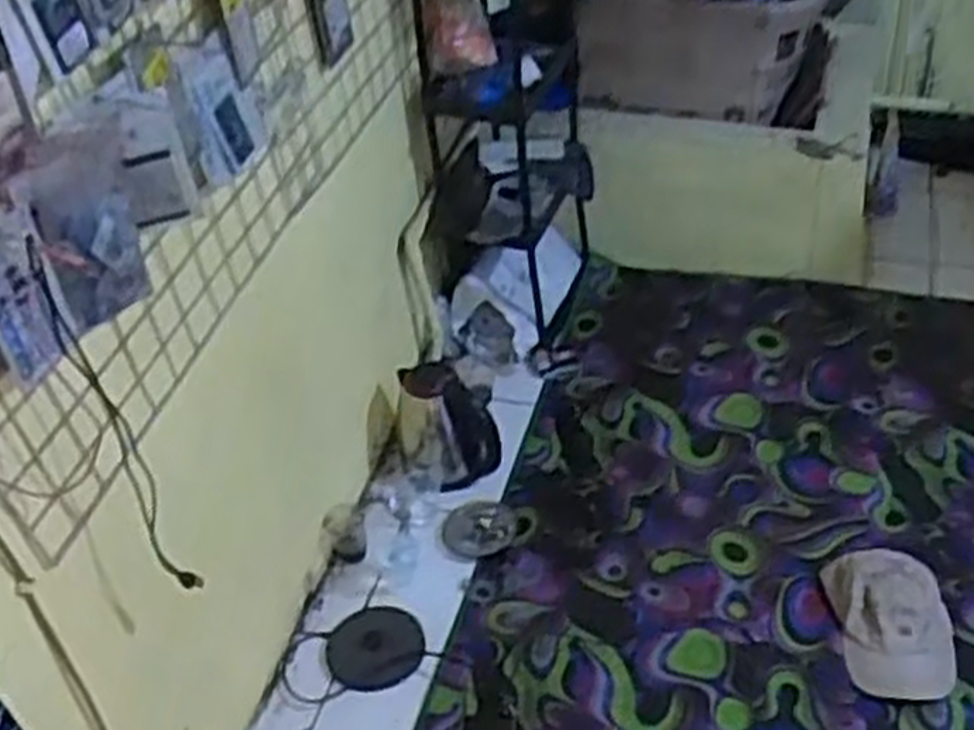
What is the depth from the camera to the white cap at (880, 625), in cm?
175.1
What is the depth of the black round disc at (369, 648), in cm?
176.1
